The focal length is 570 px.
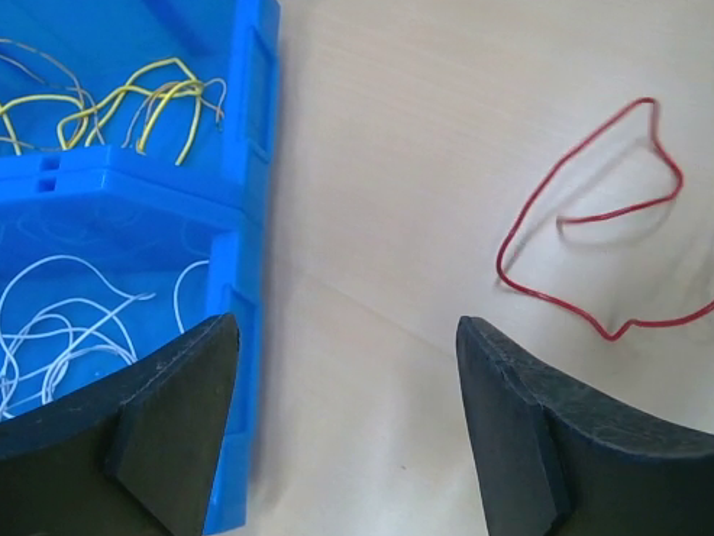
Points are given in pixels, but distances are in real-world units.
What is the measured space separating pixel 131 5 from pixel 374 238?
0.20 meters

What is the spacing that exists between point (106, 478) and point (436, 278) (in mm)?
243

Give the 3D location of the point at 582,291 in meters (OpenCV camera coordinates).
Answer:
(0.115, 0.012, 0.286)

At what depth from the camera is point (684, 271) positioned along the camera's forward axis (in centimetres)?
27.6

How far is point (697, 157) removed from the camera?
28.9cm

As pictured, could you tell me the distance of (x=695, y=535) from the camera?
49 millimetres

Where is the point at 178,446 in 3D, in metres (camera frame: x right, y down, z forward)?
(-0.034, 0.034, 0.107)

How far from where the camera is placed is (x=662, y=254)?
0.28 metres

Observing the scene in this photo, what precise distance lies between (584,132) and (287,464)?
24.1 cm

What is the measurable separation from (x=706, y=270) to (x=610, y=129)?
0.09m

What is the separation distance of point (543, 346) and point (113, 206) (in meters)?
0.22

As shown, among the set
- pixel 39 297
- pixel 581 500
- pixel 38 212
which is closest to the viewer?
pixel 581 500

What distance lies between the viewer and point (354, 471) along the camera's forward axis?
0.956 feet

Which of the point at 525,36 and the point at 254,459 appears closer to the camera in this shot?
the point at 254,459

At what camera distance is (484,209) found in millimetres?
311

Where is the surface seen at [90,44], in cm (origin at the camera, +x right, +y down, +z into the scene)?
(-17.7, -14.8, 37.5)

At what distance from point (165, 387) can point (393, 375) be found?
20.9cm

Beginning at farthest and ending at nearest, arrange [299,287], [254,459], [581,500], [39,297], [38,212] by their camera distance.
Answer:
1. [39,297]
2. [299,287]
3. [254,459]
4. [38,212]
5. [581,500]

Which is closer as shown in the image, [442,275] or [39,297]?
[442,275]

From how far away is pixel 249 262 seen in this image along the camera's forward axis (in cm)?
29.7

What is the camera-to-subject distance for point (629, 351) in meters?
0.27

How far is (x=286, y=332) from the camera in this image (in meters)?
0.32

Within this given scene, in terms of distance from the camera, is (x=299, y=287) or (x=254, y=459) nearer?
(x=254, y=459)
